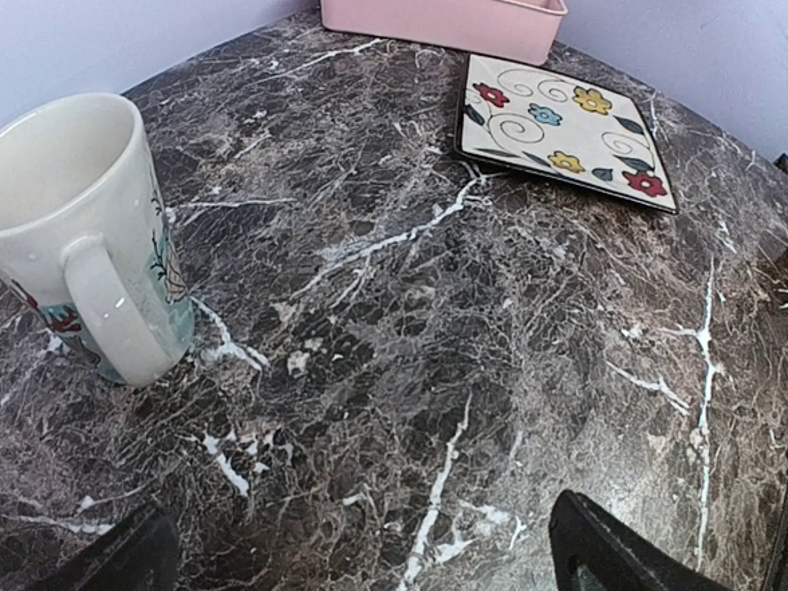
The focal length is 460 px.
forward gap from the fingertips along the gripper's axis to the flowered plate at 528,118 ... 14.8 in
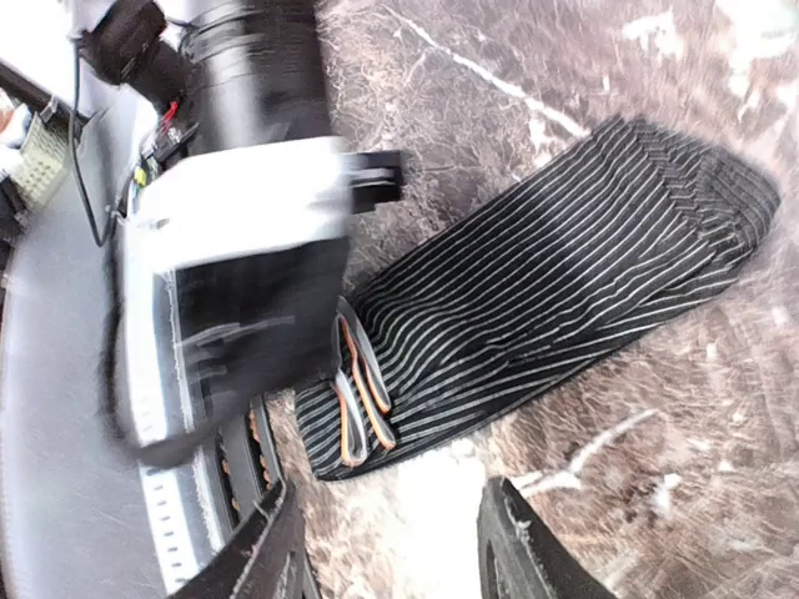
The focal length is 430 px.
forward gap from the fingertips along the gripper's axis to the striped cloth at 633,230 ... 4.2 in
